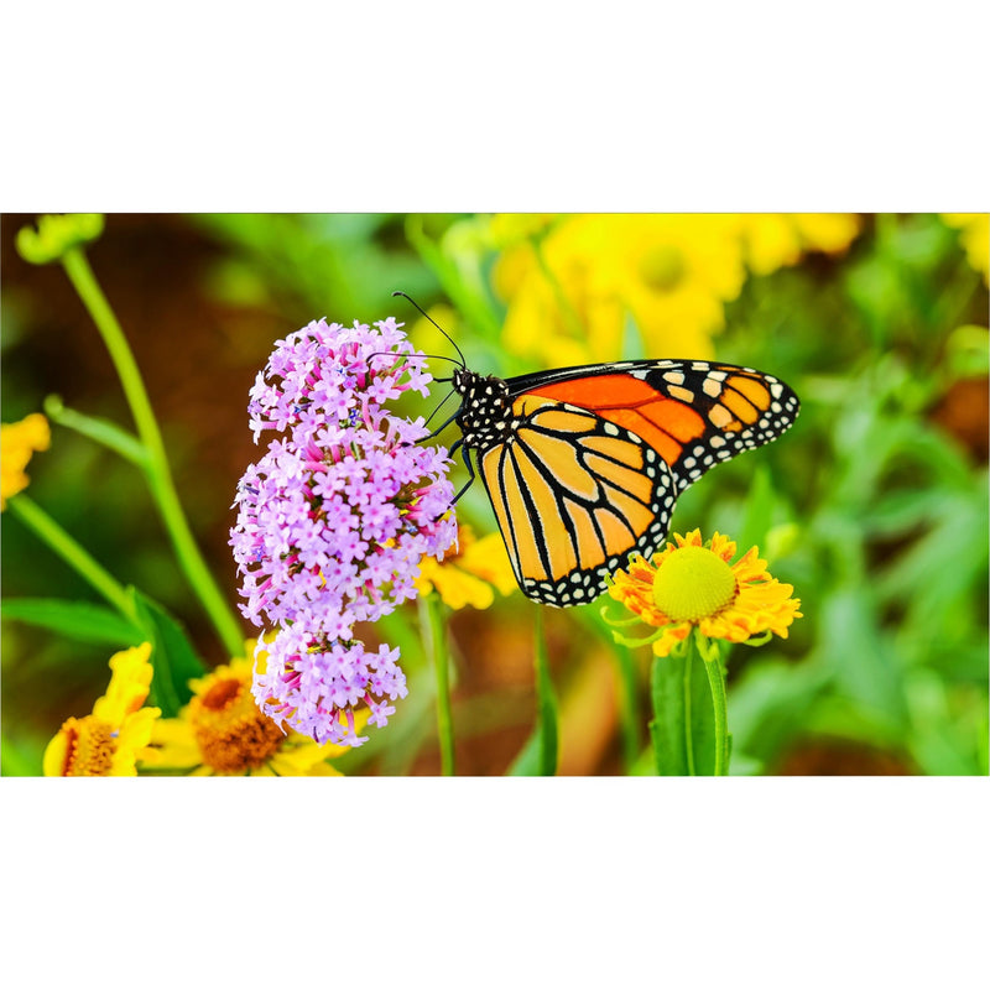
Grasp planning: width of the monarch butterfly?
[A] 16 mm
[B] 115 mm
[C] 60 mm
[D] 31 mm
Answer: C
